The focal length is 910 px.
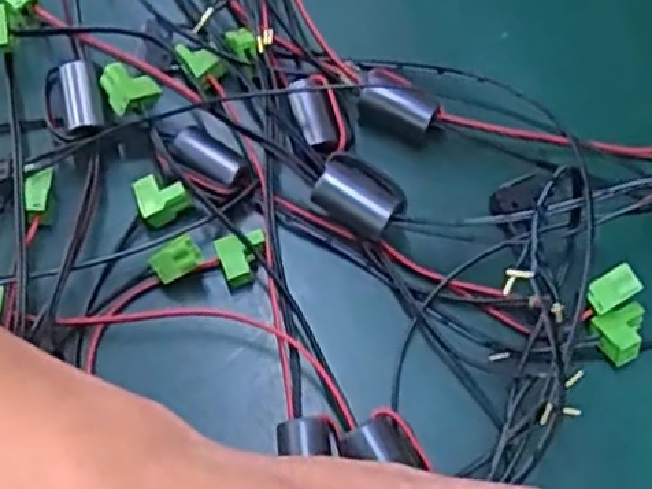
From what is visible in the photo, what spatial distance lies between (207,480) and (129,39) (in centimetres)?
17.7

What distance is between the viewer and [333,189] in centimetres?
31.1

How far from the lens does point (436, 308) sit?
12.64 inches

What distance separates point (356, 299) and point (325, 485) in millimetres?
84

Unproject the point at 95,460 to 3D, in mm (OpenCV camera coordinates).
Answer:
(-59, 55, 233)

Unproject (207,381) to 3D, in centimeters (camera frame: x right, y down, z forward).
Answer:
(-4.2, 4.8, 32.3)

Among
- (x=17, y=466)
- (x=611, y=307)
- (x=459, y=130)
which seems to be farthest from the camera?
(x=459, y=130)

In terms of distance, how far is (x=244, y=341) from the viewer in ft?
1.07

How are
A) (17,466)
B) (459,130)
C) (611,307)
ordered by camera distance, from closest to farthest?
1. (17,466)
2. (611,307)
3. (459,130)

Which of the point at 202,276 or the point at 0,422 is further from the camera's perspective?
the point at 202,276

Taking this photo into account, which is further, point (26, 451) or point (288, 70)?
point (288, 70)

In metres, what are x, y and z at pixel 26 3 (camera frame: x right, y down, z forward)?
(-0.118, -0.095, 0.353)

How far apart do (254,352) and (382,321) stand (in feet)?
0.15

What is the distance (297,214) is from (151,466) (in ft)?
0.40

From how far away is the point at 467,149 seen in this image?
34.6 cm

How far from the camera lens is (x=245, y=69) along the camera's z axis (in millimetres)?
344

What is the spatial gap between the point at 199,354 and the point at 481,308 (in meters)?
0.10

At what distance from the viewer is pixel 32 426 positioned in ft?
0.78

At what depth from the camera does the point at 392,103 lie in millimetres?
331

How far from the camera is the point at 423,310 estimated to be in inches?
12.56

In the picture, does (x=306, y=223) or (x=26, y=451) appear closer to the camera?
(x=26, y=451)

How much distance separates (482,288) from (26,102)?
0.19m

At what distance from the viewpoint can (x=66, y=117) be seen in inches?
13.58
